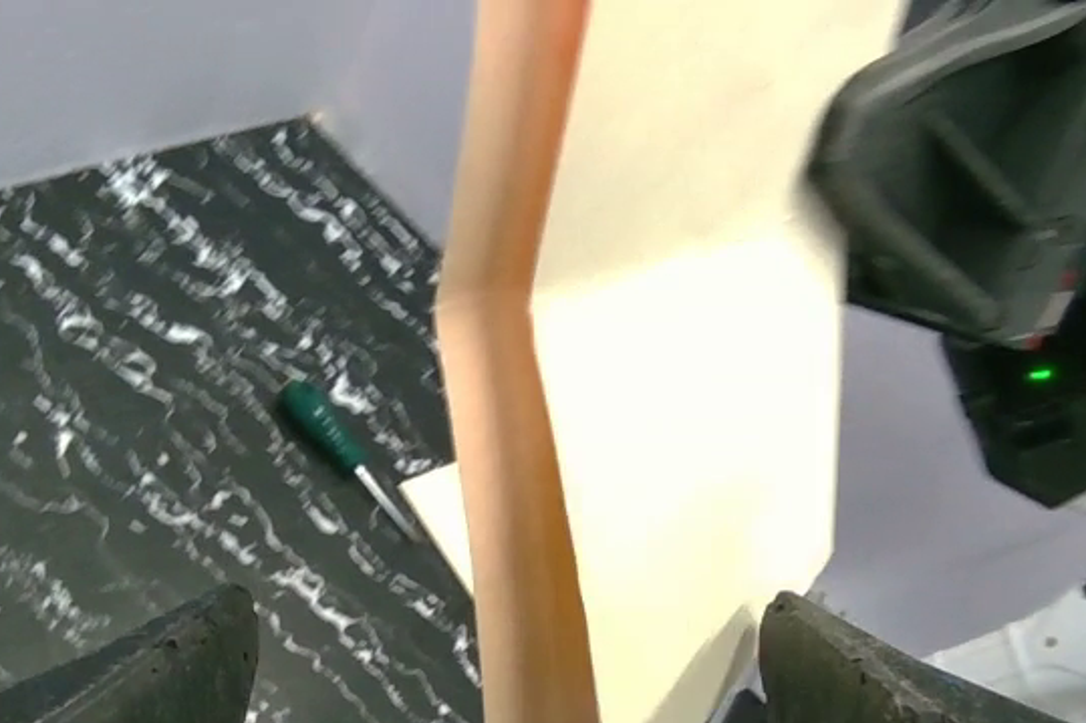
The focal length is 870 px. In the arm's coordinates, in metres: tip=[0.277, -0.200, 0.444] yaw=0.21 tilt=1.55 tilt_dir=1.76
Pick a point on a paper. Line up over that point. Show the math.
Paper: pixel (643, 260)
Where the gripper would land: (504, 595)
Offset right in the image: about -0.012 m, ignoring height (the point only appears right of the landing spot because of the viewpoint)
Offset up in the image: about 0.019 m
Image right, in the arm's axes = (cos(yaw), sin(yaw)) = (cos(0.21), sin(0.21)) = (0.978, 0.208)
Image up, in the arm's axes = (-sin(yaw), cos(yaw)) = (-0.208, 0.978)
Move = offset right * image right + offset up * image up = -0.012 * (0.978, 0.208) + 0.019 * (-0.208, 0.978) = (-0.016, 0.016) m
Goal = tip + move = (0.277, -0.200) + (-0.016, 0.016) = (0.261, -0.184) m
Distance to move = sqrt((-0.016)^2 + 0.016^2) = 0.023 m
Lined up already (within 0.02 m)? 0.023 >= 0.02, so no
